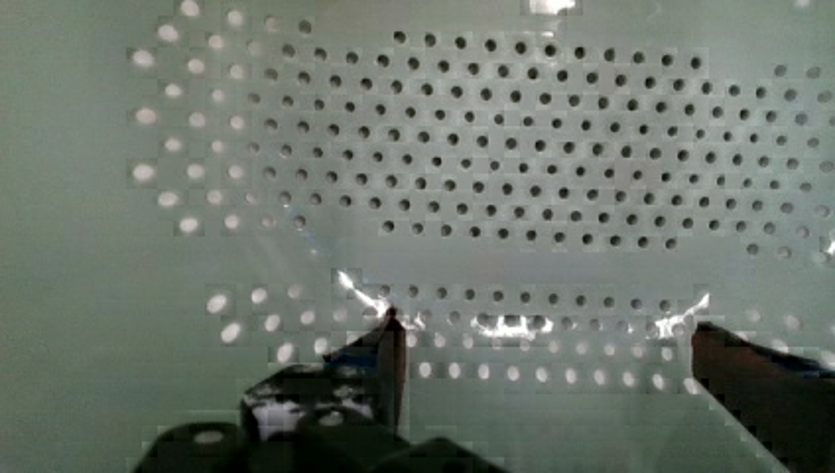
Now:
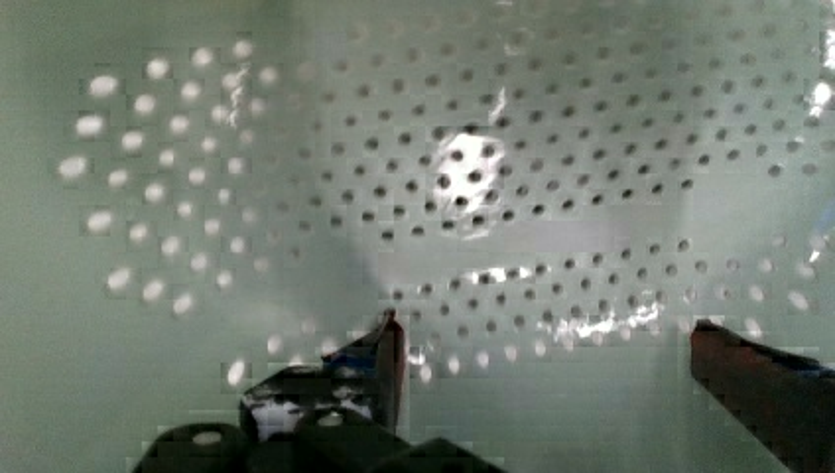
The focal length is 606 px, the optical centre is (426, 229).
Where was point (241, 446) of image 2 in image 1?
on the gripper
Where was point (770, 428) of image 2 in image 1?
on the gripper
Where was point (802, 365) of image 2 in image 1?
on the gripper
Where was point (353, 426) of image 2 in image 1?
on the gripper
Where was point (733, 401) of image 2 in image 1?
on the gripper
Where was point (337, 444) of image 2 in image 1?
on the gripper
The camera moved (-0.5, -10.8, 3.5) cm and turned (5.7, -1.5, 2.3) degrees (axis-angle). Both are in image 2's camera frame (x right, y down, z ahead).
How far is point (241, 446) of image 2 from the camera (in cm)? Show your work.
Same point in image 1: it moves with the camera, so can't triangulate
Depth by eye ≈ 9.6 cm
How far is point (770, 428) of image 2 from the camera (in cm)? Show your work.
Same point in image 1: it moves with the camera, so can't triangulate
Depth by eye ≈ 13.5 cm
